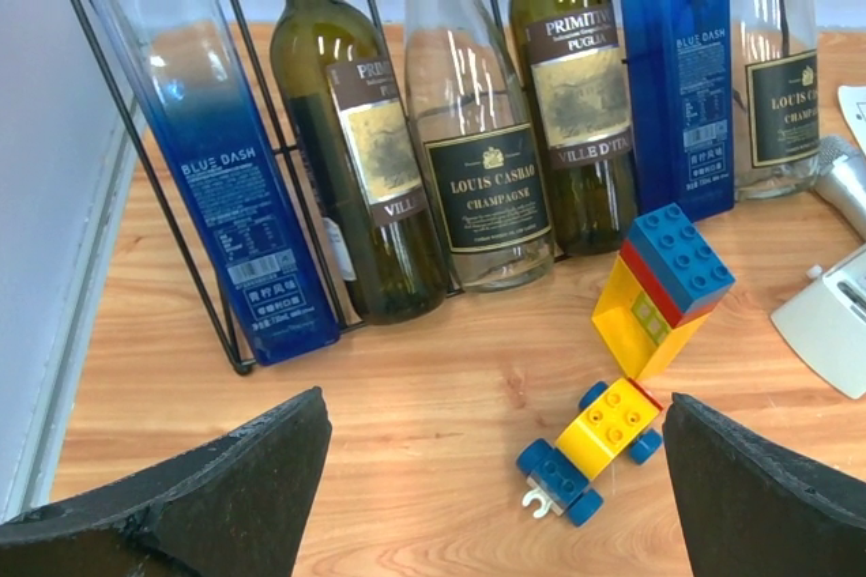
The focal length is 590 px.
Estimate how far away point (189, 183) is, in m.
0.345
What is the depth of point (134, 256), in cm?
47.9
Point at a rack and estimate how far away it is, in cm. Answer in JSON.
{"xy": [219, 323], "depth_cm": 41.9}
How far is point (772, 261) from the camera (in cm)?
51.6
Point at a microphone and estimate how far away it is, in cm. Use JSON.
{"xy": [848, 189], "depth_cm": 51.8}
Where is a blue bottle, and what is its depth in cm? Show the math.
Pixel: (170, 40)
Edges: (178, 187), (270, 146)
Size in pixels = √((270 − 178)² + (187 − 146)²) = 101 px
True size ≈ 5.8 cm
Depth = focal length × true size / size in pixels = 590 × 5.8 / 101 = 33.9 cm
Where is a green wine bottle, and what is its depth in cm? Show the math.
Pixel: (327, 53)
Edges: (308, 173), (410, 139)
Size in pixels = √((410 − 308)² + (173 − 139)²) = 108 px
True size ≈ 7.0 cm
Depth = focal length × true size / size in pixels = 590 × 7.0 / 108 = 38.2 cm
